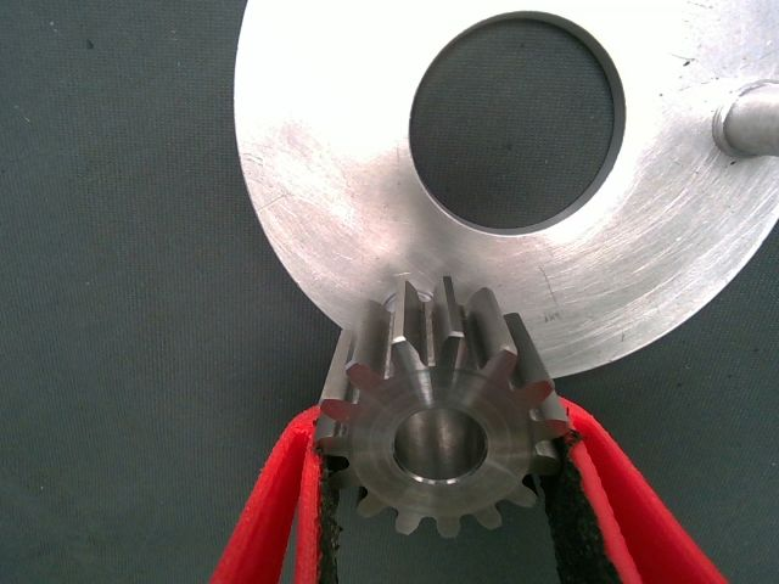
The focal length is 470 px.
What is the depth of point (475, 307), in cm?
9.1
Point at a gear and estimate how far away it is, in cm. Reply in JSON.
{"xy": [442, 408], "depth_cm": 7.5}
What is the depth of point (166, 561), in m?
0.17
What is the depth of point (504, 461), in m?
0.08
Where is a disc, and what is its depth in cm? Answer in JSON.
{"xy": [604, 276], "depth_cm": 12.3}
